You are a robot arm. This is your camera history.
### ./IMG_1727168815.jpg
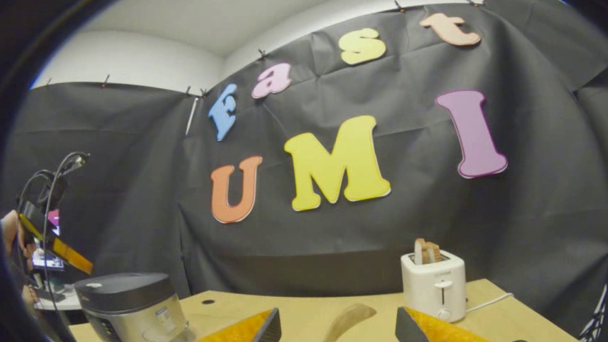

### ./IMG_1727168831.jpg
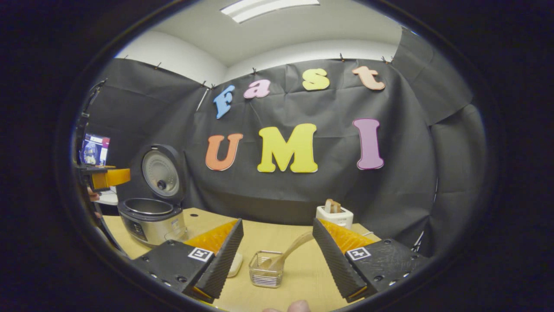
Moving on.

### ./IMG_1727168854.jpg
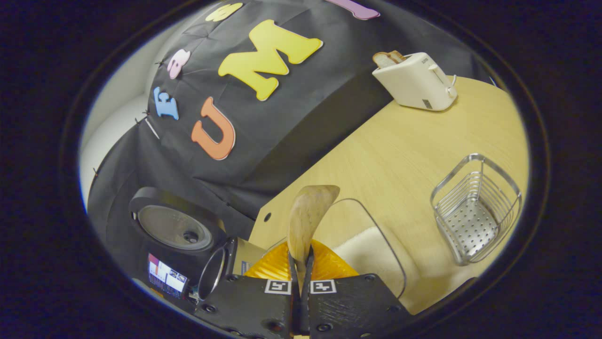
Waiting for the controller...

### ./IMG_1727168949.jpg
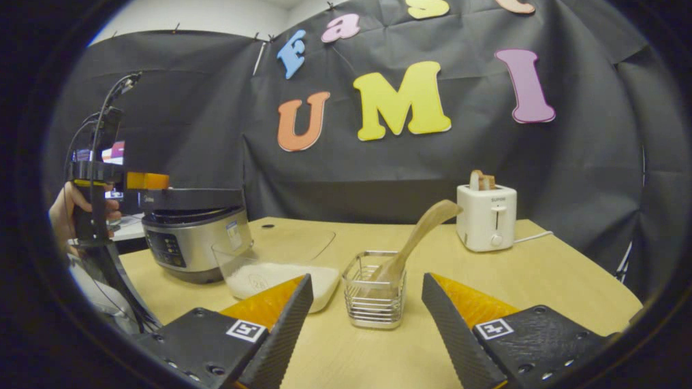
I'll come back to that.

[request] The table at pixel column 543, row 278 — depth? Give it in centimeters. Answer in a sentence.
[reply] The table at pixel column 543, row 278 appears at a camera distance of 26.4 cm.
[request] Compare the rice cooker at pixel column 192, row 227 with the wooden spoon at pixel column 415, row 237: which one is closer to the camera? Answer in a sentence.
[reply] Between the wooden spoon at pixel column 415, row 237 and the rice cooker at pixel column 192, row 227, the nearer to the camera turns out to be the wooden spoon.
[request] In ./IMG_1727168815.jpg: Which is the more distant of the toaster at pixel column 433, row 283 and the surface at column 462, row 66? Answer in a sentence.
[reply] Checking the toaster at pixel column 433, row 283 against the surface at column 462, row 66, the farther from the camera turns out to be the surface at column 462, row 66.
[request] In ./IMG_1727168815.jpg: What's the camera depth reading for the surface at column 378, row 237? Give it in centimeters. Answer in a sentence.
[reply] Seen from the camera, the surface at column 378, row 237 lies at a depth of 62.2 cm.
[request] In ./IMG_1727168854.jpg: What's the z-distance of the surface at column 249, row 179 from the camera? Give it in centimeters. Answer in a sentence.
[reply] The estimated depth of the surface at column 249, row 179 from the camera is 80.2 cm.
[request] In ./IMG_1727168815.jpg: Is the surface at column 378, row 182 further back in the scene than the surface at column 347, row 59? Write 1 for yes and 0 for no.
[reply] 0
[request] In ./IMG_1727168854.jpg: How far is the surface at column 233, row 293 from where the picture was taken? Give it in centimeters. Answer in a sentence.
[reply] The surface at column 233, row 293 appears at a camera distance of 5.5 cm.
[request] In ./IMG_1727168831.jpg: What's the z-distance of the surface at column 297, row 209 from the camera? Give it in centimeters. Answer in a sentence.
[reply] Measured from the camera, the surface at column 297, row 209 is 71.2 cm away.
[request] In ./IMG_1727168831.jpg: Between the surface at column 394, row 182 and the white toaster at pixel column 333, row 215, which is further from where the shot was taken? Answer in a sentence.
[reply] Comparing the white toaster at pixel column 333, row 215 with the surface at column 394, row 182, the object at greater depth is the surface at column 394, row 182.
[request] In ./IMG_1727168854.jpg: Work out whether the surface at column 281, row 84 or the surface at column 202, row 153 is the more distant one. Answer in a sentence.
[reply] Checking the surface at column 281, row 84 against the surface at column 202, row 153, the farther from the camera turns out to be the surface at column 202, row 153.
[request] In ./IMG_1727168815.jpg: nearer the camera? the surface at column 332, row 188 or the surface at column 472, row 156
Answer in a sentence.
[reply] Comparing the surface at column 332, row 188 with the surface at column 472, row 156, the nearer to the camera is the surface at column 472, row 156.
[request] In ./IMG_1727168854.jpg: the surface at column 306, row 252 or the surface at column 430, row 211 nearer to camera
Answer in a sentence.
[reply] Of the surface at column 306, row 252 and the surface at column 430, row 211, the shallower in depth is the surface at column 306, row 252.
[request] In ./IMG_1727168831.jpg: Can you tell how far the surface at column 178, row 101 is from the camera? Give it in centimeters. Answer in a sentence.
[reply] The surface at column 178, row 101 sits 104.8 cm from the camera.
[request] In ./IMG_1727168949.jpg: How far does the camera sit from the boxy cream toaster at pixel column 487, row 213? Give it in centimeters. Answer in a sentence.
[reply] The z-distance from the camera to the boxy cream toaster at pixel column 487, row 213 is 43.5 cm.
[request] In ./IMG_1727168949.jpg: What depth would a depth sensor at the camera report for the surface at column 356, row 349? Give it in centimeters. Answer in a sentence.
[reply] The camera is separated from the surface at column 356, row 349 by 22.0 cm.
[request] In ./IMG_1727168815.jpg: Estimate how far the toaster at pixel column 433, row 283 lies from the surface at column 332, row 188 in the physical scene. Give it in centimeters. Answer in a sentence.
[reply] Measured in 3D, the distance from the surface at column 332, row 188 to the toaster at pixel column 433, row 283 is 45.6 cm.
